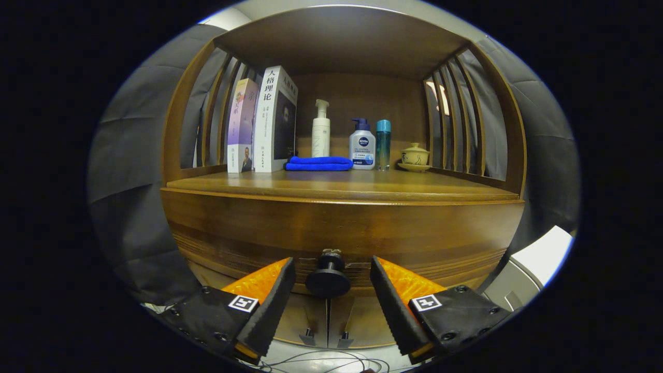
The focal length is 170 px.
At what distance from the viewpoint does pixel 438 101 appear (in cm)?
32.7

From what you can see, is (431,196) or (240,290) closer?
(240,290)

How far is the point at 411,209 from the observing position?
0.457 ft

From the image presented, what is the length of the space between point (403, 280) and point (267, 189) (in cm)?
14.6

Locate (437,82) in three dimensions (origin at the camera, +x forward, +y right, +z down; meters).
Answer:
(0.302, 0.281, -0.354)

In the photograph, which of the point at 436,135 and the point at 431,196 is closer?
the point at 431,196

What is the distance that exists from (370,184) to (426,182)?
94 mm

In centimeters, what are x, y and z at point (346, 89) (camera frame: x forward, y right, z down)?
(42.2, 3.3, -36.2)

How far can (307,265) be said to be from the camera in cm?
15.9

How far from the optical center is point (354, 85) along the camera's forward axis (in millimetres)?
418

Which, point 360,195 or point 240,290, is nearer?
point 240,290

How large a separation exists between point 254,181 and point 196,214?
96 mm

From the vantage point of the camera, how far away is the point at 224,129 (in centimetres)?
28.8

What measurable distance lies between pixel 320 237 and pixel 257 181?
110 millimetres

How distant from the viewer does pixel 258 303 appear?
2.62 inches

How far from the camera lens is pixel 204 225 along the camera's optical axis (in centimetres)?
16.1

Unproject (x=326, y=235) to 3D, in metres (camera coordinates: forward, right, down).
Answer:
(0.150, -0.009, 0.044)

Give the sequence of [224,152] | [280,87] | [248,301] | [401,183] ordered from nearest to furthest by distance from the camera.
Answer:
1. [248,301]
2. [401,183]
3. [280,87]
4. [224,152]

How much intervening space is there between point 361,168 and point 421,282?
31.4cm

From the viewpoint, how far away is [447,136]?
332mm

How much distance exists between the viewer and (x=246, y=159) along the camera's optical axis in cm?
30.7

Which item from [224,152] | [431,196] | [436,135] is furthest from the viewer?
[436,135]

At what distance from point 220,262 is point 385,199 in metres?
0.228
